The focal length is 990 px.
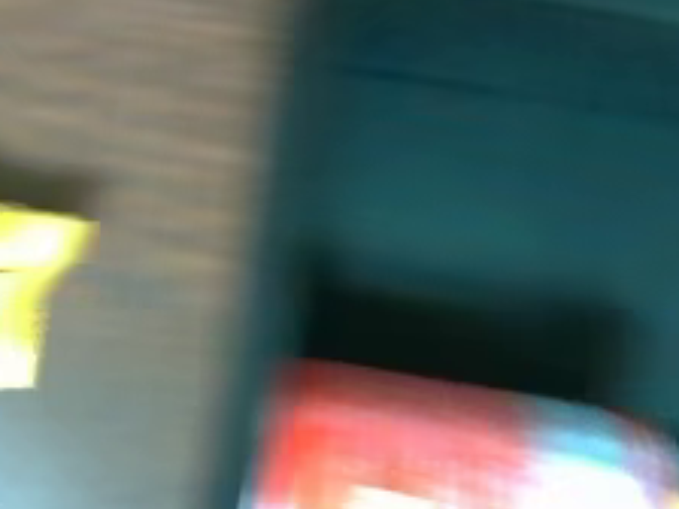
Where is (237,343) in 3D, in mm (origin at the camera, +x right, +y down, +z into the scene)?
(-33, 28, 314)

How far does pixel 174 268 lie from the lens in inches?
12.25

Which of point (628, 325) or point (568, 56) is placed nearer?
point (568, 56)

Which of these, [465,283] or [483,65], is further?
[465,283]

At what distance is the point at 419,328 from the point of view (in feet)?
1.053

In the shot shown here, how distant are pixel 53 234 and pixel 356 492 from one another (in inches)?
4.35

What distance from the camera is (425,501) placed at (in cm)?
24.9

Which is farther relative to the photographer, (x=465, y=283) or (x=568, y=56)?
(x=465, y=283)

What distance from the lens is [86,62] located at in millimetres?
309

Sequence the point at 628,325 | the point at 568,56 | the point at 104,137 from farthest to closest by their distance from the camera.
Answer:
the point at 628,325
the point at 104,137
the point at 568,56

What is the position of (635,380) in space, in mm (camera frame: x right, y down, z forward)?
(88, 39, 332)

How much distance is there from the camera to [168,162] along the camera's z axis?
0.312 metres

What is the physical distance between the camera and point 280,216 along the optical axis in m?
0.240

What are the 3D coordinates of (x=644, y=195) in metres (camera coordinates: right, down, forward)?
(0.091, -0.018, 0.335)

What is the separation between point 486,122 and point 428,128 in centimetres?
1.8

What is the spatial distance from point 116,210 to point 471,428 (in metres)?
0.128

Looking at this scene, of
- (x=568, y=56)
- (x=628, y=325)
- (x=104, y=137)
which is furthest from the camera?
(x=628, y=325)

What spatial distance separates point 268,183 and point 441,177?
5.4cm

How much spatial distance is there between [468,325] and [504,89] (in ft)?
0.241

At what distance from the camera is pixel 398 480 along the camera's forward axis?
9.78 inches

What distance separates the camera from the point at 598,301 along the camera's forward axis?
33.1cm

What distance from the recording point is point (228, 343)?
0.313 m
